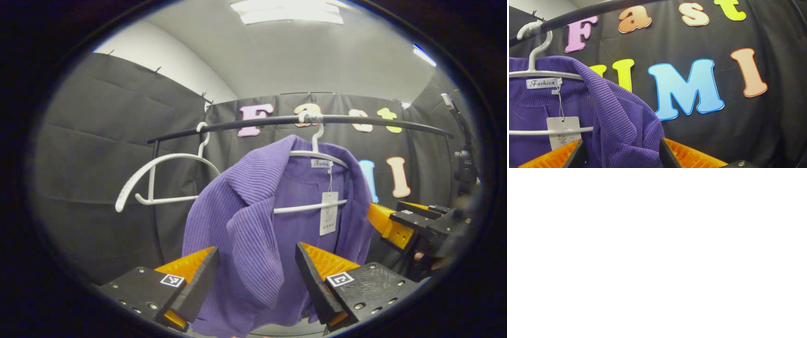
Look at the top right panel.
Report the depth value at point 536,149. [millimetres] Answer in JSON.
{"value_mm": 155}

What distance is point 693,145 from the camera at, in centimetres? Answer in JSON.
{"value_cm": 64.7}

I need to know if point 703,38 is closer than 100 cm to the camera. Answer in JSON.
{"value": true}

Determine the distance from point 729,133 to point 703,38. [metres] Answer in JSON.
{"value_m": 0.578}

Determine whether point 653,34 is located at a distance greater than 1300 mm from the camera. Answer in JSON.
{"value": false}

